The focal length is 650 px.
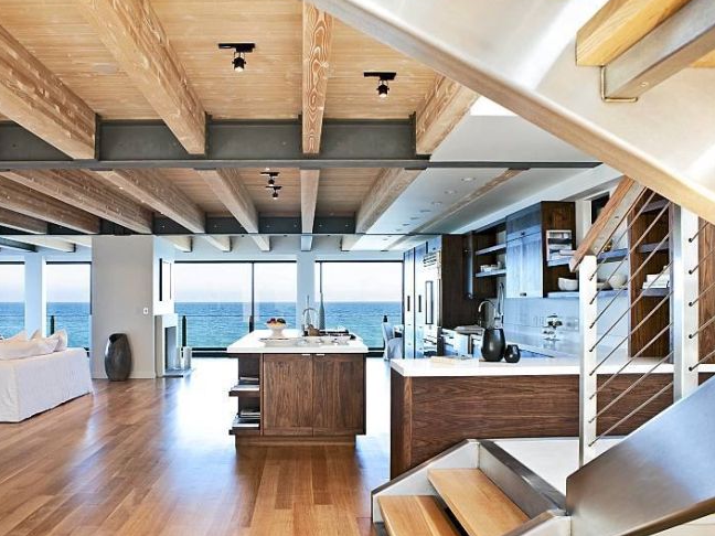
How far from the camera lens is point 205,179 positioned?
5533 mm

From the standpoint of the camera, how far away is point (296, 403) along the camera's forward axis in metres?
5.45

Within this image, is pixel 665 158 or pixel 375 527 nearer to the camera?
pixel 665 158

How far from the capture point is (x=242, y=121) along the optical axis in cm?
463

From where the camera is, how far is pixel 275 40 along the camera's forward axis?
10.6 ft

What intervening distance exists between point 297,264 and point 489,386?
9.79 metres

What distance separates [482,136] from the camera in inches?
168

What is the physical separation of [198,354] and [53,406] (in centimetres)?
658

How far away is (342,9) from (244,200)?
662 centimetres

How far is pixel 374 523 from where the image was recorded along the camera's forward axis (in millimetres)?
3594

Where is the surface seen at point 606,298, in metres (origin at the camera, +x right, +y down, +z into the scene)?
(2.15, 0.27, 5.80)

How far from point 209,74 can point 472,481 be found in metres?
2.66

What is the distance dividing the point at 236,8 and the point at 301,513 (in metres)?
2.76

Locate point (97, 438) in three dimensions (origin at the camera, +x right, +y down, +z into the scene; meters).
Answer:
(-2.35, 1.54, 5.69)

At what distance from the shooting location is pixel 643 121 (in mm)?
1147

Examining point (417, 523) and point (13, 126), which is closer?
point (417, 523)

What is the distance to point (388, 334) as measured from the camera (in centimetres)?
1361

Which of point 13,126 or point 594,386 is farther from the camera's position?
point 13,126

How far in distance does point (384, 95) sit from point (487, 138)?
34.1 inches

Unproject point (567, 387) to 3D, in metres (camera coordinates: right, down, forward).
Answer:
(1.17, 0.67, 3.70)

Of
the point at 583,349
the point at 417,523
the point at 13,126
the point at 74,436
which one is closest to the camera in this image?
the point at 583,349

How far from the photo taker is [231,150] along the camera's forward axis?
4.62 m

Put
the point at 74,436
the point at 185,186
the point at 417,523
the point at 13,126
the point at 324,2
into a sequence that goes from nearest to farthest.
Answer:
1. the point at 324,2
2. the point at 417,523
3. the point at 13,126
4. the point at 74,436
5. the point at 185,186
